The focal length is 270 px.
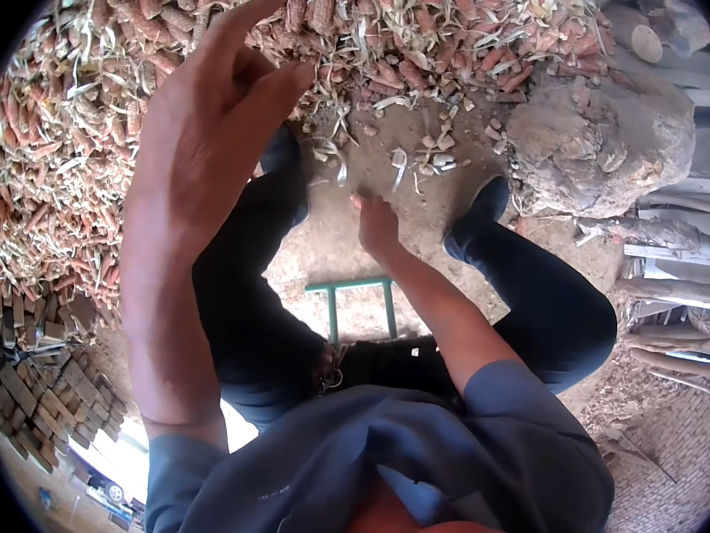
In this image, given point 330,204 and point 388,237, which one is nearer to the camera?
point 388,237

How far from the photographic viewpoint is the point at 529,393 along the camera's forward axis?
215 millimetres

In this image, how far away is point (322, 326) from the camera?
0.825m

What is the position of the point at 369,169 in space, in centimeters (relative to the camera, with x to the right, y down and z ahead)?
(3.4, -24.5, 66.0)

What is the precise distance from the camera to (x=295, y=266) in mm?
759

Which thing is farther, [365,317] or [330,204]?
[365,317]

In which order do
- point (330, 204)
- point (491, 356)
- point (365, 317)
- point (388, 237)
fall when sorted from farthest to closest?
point (365, 317) → point (330, 204) → point (388, 237) → point (491, 356)

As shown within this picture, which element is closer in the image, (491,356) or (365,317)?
(491,356)

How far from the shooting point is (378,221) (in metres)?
0.566

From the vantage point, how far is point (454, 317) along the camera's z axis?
356 mm

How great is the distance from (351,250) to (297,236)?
0.495 feet

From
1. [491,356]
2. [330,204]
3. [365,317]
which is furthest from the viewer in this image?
[365,317]

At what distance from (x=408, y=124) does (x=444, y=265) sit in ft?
1.340

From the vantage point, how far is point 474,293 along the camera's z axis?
2.663 ft

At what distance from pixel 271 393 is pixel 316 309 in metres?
0.489

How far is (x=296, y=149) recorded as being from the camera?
0.604 meters

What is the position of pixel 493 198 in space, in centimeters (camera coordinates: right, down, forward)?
(35.8, -17.8, 62.7)

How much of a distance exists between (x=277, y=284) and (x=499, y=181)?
688 millimetres

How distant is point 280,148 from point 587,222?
97.7 centimetres

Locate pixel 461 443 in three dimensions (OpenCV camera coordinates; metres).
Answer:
(0.090, 0.155, 0.189)

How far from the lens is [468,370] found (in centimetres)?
28.0

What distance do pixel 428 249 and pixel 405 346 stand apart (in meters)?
0.325

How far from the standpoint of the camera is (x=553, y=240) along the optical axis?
2.393ft
